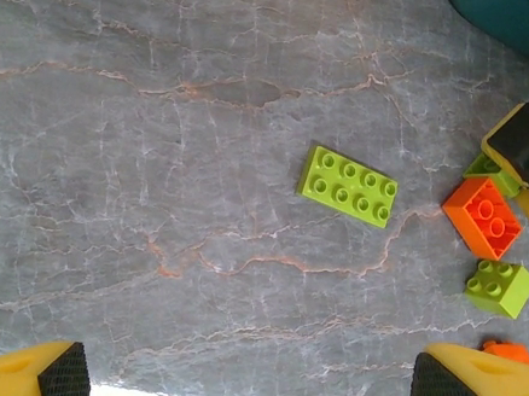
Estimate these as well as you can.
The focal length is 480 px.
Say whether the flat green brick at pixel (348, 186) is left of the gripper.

No.

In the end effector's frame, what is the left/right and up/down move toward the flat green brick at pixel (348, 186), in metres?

Right 0.060 m; down 0.054 m.

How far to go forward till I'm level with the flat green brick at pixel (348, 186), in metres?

0.196 m.

